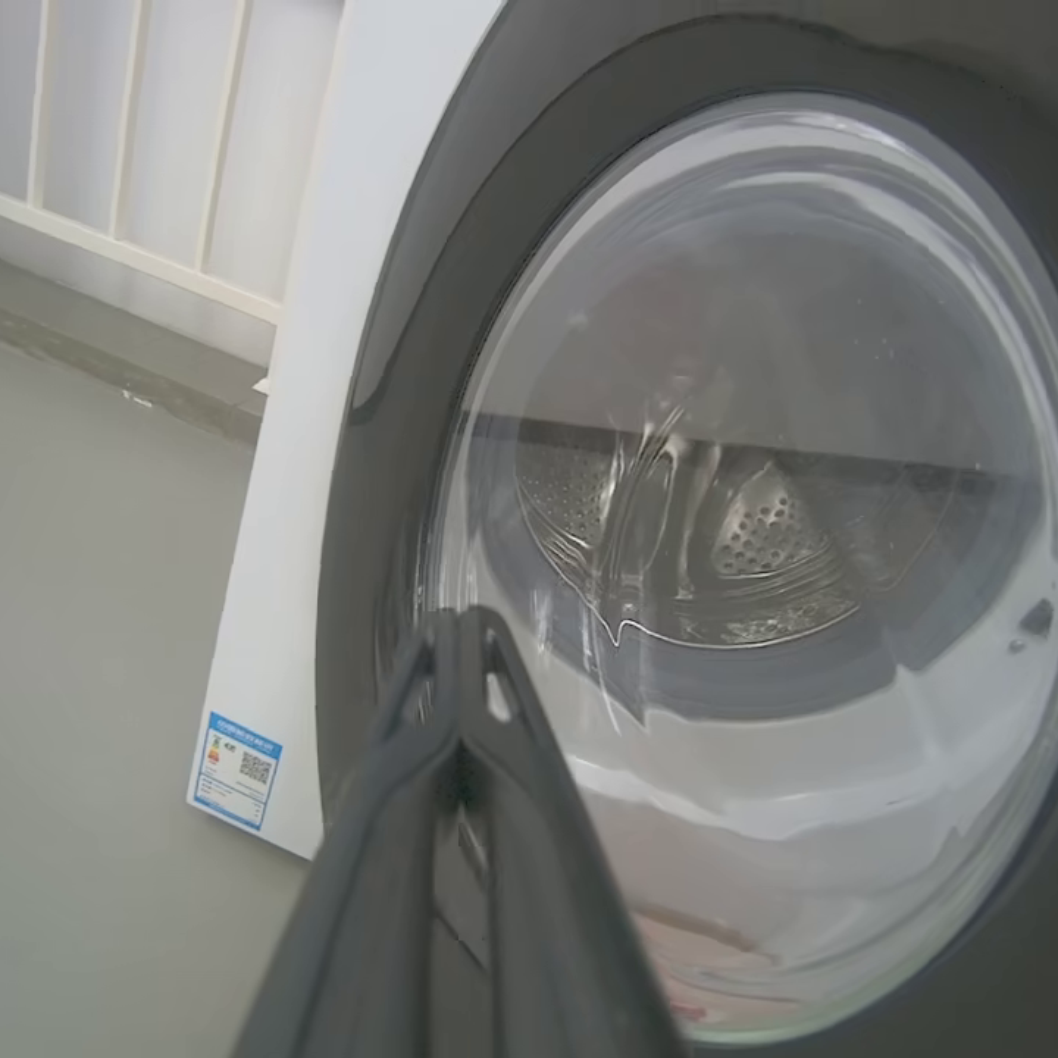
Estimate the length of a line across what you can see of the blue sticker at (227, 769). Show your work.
Real size ≈ 6.9 cm
Edges: (199, 762), (274, 783)
Size in pixels = √((274 − 199)² + (783 − 762)²) = 78 px
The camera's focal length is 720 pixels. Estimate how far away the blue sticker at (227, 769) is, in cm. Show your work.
Distance = focal length × real size / size in pixels = 720 × 6.9 / 78 = 63.7 cm
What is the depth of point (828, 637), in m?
0.48
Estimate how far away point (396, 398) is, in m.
0.42
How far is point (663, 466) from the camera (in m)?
0.48
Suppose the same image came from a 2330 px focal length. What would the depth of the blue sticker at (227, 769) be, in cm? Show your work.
Distance = focal length × real size / size in pixels = 2330 × 6.9 / 78 = 206.1 cm
